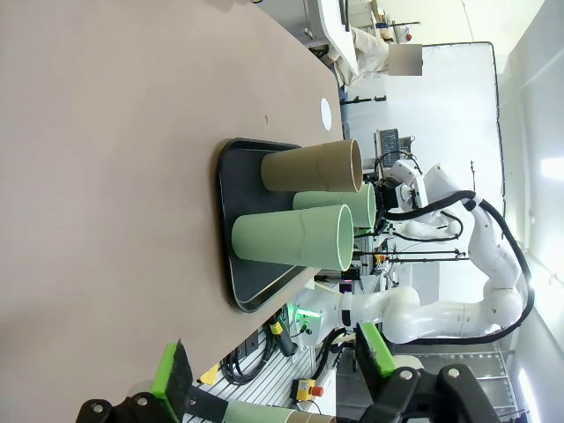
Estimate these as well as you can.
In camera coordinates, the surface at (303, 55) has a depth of 29.5 inches.
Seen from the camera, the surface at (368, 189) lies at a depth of 22.9 inches.
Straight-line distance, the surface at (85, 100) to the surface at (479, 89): 124.8 inches.
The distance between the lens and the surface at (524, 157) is 109.0 inches.
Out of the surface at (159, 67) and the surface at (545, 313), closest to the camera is the surface at (159, 67).
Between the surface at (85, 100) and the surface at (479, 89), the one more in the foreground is the surface at (85, 100).
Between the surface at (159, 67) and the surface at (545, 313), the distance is 155.2 inches.
